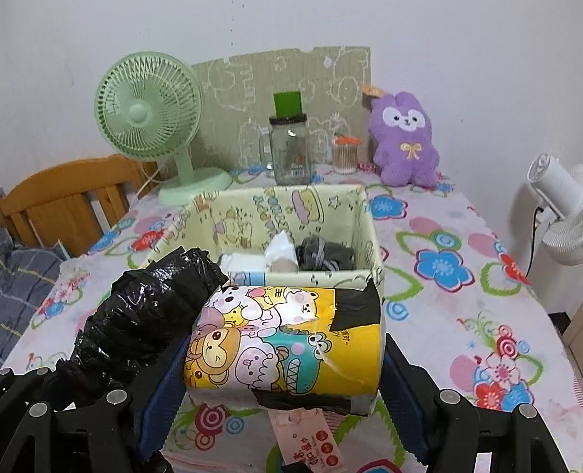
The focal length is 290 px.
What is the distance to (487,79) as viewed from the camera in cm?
51.6

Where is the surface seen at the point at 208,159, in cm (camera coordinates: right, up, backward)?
(-21.2, 20.0, -71.2)

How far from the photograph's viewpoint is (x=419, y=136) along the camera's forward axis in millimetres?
518

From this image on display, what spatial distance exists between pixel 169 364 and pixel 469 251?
0.40 meters

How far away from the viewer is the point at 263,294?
11.8cm

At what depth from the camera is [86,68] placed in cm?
56.4

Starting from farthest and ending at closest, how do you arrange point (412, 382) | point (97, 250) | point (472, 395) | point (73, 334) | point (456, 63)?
point (456, 63) → point (97, 250) → point (73, 334) → point (472, 395) → point (412, 382)

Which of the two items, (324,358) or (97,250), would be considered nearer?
(324,358)

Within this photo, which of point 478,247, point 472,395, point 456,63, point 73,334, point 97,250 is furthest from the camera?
point 456,63

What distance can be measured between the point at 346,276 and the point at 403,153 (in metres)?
0.42

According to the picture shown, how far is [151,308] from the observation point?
110 mm

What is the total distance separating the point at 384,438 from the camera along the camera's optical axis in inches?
6.85

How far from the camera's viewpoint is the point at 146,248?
1.456 ft

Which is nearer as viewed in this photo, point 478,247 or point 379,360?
point 379,360

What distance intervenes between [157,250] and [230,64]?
531 mm

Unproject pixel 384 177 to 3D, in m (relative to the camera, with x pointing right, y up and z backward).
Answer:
(0.182, 0.120, -0.551)

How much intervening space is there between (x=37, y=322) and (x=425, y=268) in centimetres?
56.0

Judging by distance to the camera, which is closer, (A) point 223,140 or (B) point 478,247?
(B) point 478,247

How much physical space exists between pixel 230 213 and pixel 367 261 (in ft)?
0.60

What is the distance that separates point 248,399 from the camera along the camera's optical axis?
0.09m

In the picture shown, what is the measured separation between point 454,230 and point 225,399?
1.370 feet

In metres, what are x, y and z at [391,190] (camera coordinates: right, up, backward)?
(0.189, 0.089, -0.530)

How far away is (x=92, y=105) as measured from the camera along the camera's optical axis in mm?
623
